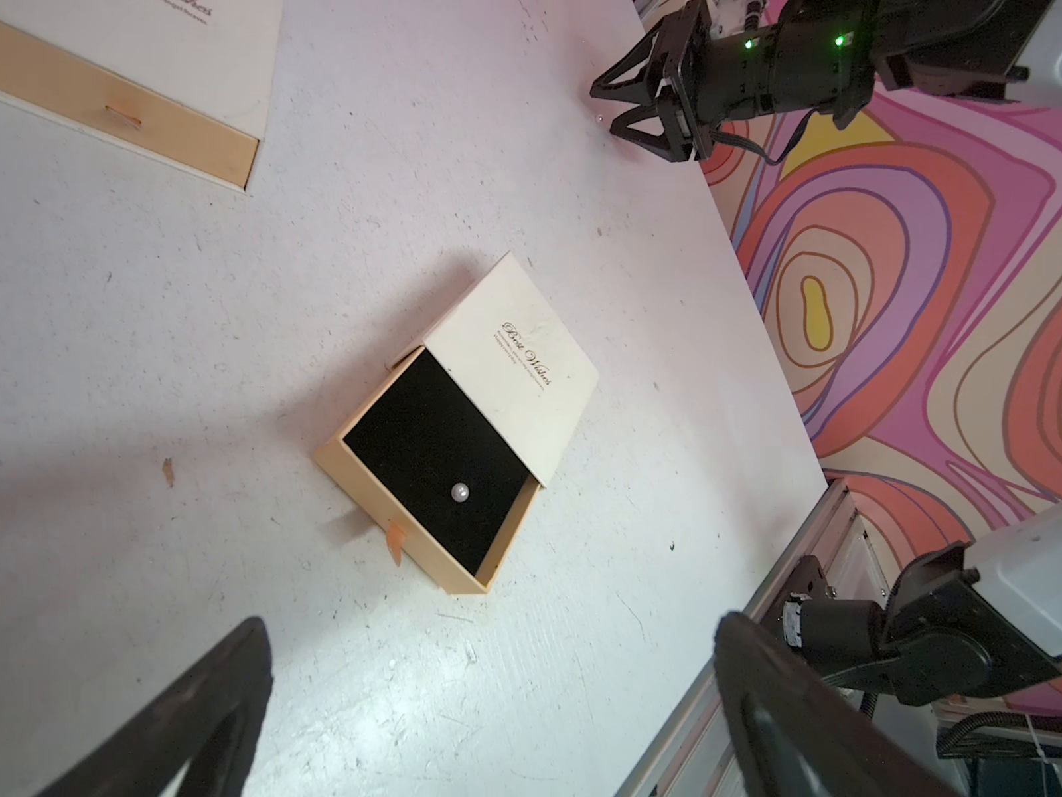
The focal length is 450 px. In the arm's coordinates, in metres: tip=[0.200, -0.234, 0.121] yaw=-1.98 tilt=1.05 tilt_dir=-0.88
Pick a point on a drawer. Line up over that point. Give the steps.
Drawer: pixel (8, 59)
Spot straight below the gripper: (313, 626)
Error right in the picture ≈ -0.136 m
Error up in the picture ≈ 0.165 m
Picture right, in the arm's axes = (cos(yaw), sin(yaw)) = (cos(-1.98), sin(-1.98)) = (-0.398, -0.917)
Picture up, in the arm's axes = (-sin(yaw), cos(yaw)) = (0.917, -0.398)
Move = error right · picture right + error up · picture up = -0.136 · (-0.398, -0.917) + 0.165 · (0.917, -0.398) = (0.205, 0.059) m
New position = tip + move = (0.200, -0.234) + (0.205, 0.059) = (0.405, -0.175) m
Length of the move = √(0.205² + 0.059²) = 0.213 m
Lined up already (within 0.02 m)? 0.213 ≥ 0.02, so no
